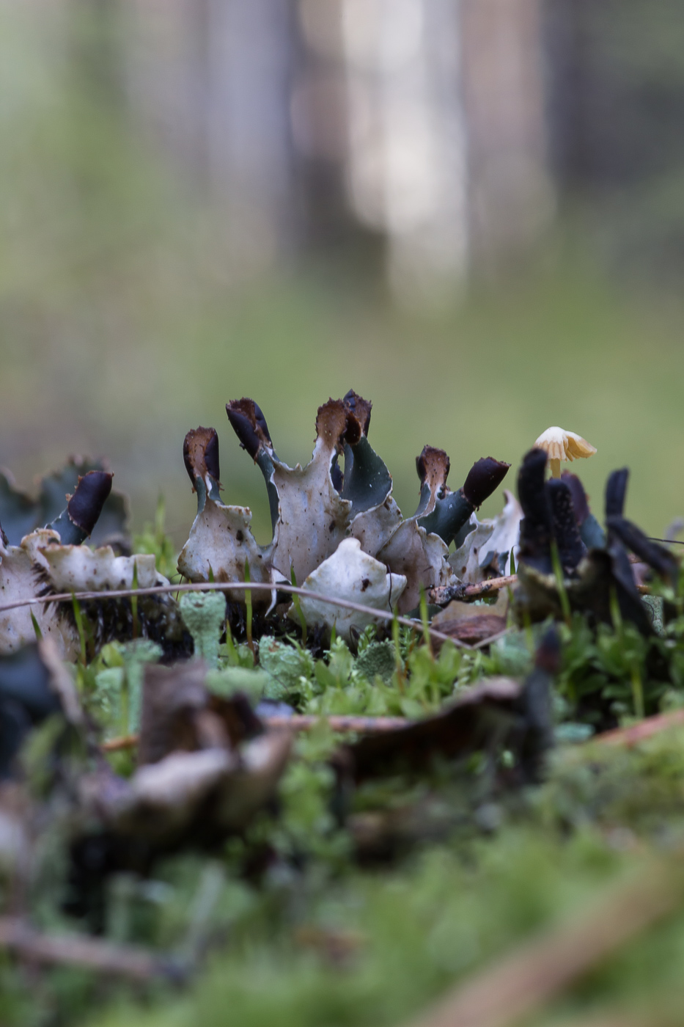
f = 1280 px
* **camera-to-small stick on ground located at x=294, y=725 distance:** 13 cm
* **the small stick on ground located at x=294, y=725 span:** 3 cm
* **the mushroom cap range from camera:** 19 cm
* **the small stick on ground located at x=294, y=725–the mushroom cap located at x=564, y=444 distance:** 8 cm
